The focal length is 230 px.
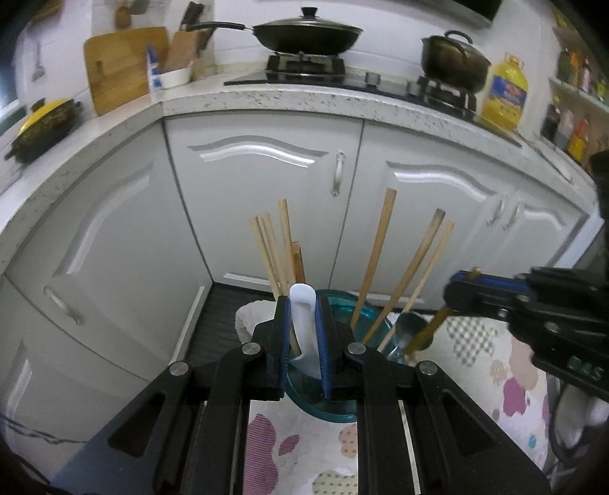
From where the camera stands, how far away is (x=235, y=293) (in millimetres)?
919

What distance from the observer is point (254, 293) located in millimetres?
924

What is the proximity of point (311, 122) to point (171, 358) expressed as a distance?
2.495 ft

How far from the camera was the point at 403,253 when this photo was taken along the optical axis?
0.63 metres

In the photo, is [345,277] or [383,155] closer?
[383,155]

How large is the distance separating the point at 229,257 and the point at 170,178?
0.34m

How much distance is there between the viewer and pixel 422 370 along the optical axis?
63 millimetres

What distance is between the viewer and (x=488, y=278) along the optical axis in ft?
0.34

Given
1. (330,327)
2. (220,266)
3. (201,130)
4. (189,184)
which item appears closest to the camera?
(330,327)

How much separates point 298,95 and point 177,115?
0.28 meters

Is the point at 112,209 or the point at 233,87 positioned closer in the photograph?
the point at 112,209

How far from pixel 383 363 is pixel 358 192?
1.599 feet

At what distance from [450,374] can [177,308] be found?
28.60 inches

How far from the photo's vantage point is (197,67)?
0.58 m

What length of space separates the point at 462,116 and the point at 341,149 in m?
0.33

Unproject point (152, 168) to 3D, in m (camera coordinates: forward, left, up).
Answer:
(0.438, 0.343, 0.185)

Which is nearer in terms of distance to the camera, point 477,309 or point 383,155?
point 477,309

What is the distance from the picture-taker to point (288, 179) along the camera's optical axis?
0.51m

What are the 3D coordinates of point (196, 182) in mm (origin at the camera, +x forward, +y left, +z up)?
(550, 271, 173)

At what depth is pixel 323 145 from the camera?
1.447ft

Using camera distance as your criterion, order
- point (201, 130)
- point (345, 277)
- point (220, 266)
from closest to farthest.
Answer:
point (201, 130) < point (345, 277) < point (220, 266)

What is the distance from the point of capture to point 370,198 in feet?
1.71

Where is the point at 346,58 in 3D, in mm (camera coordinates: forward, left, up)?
(684, -180, 745)
